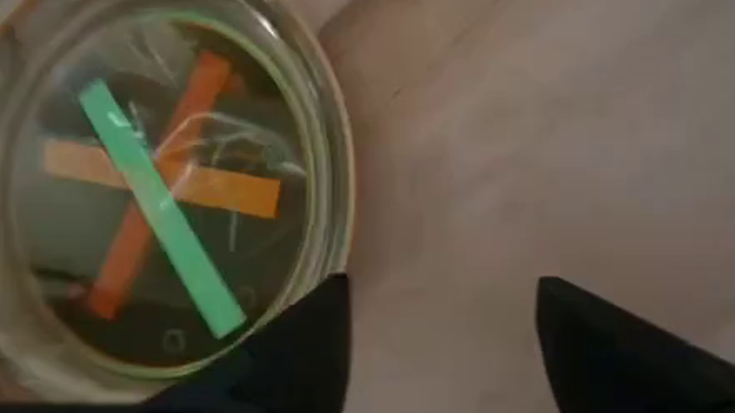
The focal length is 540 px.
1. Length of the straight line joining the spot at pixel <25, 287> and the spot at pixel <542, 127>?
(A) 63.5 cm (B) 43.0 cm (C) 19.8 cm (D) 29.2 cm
(C)
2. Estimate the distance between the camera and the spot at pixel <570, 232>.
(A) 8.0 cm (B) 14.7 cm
(B)
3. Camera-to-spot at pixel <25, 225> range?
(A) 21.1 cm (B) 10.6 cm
(A)
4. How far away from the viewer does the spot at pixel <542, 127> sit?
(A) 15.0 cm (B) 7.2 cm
(A)
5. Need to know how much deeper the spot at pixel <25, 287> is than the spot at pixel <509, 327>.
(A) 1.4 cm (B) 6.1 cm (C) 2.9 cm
(B)
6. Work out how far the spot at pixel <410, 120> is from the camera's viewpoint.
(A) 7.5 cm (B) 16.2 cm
(B)
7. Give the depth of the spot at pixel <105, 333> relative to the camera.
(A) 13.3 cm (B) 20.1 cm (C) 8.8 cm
(B)
